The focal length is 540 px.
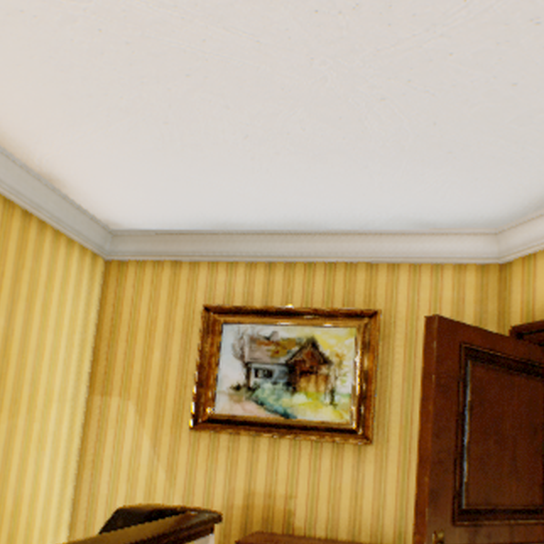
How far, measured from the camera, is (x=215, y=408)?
4.09 meters

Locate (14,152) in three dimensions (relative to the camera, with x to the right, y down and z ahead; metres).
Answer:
(-1.59, -0.70, 3.67)

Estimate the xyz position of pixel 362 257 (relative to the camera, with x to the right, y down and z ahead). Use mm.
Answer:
(696, -80, 4161)

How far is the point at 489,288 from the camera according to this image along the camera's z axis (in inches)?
153

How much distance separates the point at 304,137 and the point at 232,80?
55 centimetres

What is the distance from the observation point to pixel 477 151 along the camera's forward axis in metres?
3.06

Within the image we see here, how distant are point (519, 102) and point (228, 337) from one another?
2542 millimetres

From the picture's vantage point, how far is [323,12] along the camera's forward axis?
2.31 m

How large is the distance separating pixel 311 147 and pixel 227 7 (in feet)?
3.31

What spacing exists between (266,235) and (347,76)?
1853 millimetres

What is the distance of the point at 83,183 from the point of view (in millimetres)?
3972

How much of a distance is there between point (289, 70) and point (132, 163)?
1383 mm

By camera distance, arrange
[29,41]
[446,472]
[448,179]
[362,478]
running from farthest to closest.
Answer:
1. [362,478]
2. [448,179]
3. [29,41]
4. [446,472]

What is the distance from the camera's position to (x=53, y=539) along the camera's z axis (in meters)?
3.89

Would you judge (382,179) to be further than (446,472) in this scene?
Yes

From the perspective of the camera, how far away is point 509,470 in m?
2.75

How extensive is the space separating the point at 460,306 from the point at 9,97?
3053 millimetres

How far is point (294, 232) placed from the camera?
4.28 metres

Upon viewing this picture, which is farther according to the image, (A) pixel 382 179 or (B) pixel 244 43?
(A) pixel 382 179

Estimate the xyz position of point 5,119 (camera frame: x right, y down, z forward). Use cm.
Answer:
(-146, -80, 331)

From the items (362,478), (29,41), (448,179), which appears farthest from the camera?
(362,478)

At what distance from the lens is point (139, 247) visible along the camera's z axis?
4.67 metres

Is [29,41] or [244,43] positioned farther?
[29,41]
